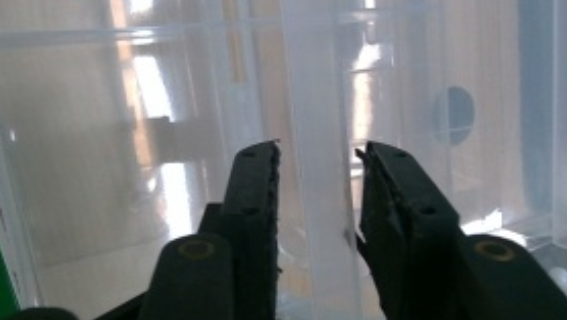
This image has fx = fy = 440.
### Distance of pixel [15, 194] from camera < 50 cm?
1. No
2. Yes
2

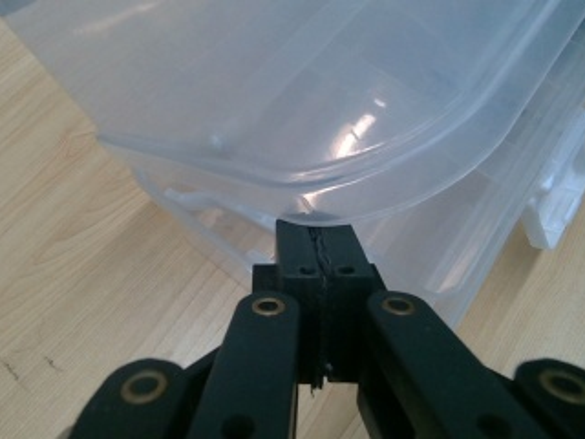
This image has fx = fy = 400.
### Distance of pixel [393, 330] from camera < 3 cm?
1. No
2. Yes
1

